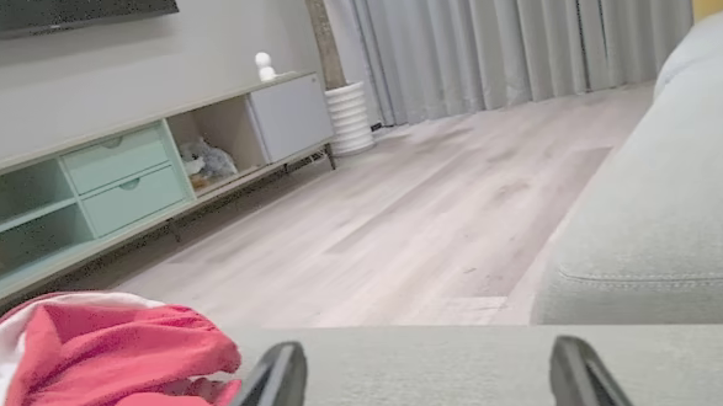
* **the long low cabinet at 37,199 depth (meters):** 2.19
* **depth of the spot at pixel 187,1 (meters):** 2.96
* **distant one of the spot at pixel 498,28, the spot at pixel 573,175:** spot at pixel 498,28
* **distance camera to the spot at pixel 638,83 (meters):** 3.28
